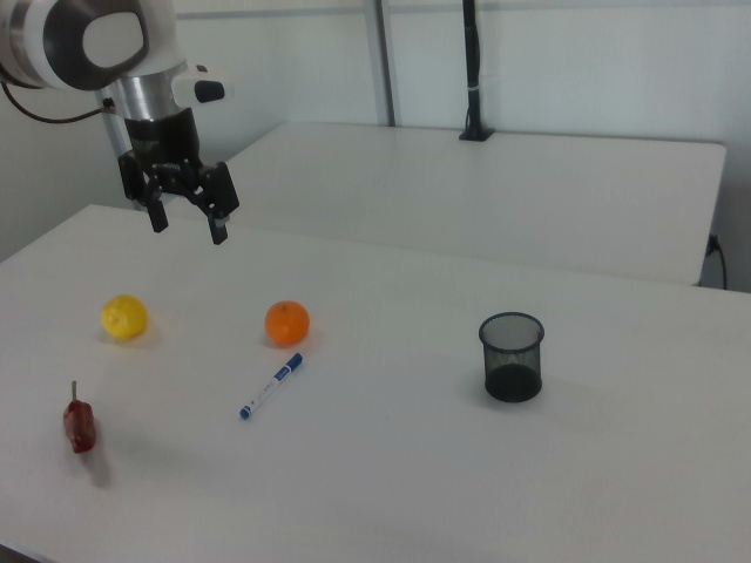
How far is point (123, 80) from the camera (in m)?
0.742
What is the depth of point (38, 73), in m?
0.659
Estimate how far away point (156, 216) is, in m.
0.900
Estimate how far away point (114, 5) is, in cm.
66.6
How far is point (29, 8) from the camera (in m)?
0.639
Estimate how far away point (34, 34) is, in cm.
63.5
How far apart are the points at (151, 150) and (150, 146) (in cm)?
0.6
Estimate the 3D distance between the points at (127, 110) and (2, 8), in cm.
15.0
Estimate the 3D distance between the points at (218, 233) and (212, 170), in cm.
8.8
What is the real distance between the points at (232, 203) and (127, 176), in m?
0.141
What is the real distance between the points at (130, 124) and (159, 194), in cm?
12.1
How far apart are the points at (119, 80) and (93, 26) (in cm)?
10.0
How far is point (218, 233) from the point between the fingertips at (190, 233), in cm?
5.4
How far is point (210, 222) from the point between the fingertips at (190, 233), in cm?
5.8
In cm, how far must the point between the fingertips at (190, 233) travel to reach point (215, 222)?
5.9
